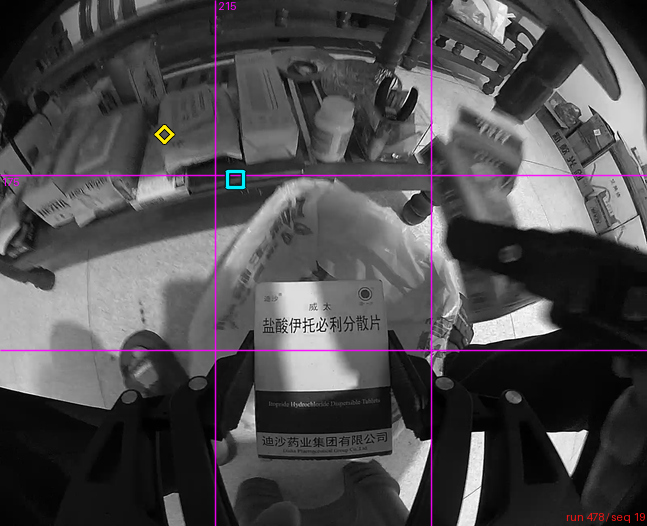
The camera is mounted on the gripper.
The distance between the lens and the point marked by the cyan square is 28 cm.
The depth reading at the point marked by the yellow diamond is 23 cm.
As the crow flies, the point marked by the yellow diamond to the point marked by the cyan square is 12 cm.
